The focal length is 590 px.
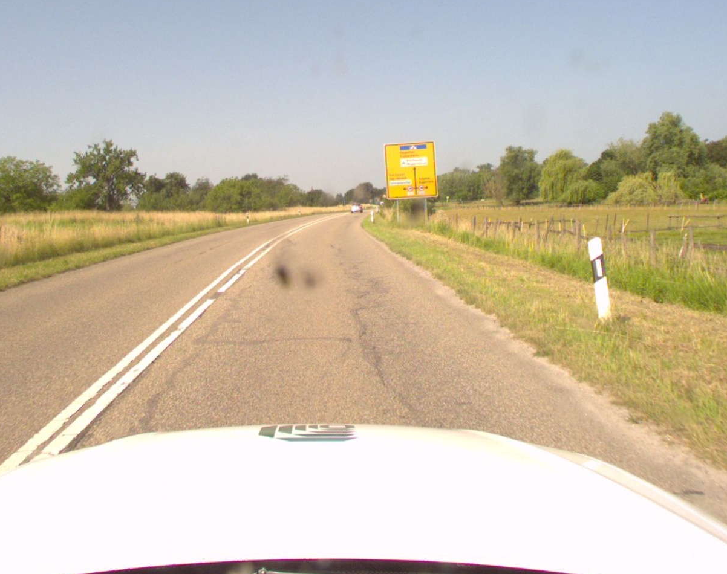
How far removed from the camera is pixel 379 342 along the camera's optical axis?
655 centimetres

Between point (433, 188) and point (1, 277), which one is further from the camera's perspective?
point (433, 188)

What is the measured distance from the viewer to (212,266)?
14.3m

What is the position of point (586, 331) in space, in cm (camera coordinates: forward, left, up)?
(642, -224, -41)

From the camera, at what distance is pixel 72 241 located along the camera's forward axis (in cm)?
1855

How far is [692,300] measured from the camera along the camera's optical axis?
11.0 m

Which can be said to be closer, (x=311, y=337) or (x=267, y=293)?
(x=311, y=337)

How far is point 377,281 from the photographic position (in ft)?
37.8

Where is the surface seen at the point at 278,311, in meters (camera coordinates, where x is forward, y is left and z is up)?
(8.38, 1.24, -0.33)

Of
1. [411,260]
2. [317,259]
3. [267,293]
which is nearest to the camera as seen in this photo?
[267,293]

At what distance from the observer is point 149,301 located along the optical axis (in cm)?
916

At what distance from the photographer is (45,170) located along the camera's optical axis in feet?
216

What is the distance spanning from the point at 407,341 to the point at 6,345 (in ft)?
14.7

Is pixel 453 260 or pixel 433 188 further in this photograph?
pixel 433 188

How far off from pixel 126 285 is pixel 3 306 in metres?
2.57

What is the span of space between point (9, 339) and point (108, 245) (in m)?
16.1

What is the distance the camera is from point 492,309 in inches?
315

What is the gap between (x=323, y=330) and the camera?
707cm

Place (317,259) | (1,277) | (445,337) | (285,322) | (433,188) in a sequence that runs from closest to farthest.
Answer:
(445,337) < (285,322) < (1,277) < (317,259) < (433,188)

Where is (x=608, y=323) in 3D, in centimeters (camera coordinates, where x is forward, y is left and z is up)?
(667, -255, -34)

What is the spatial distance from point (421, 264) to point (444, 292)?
3598 millimetres

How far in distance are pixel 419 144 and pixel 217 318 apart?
99.2ft

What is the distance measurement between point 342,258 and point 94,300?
7.62m
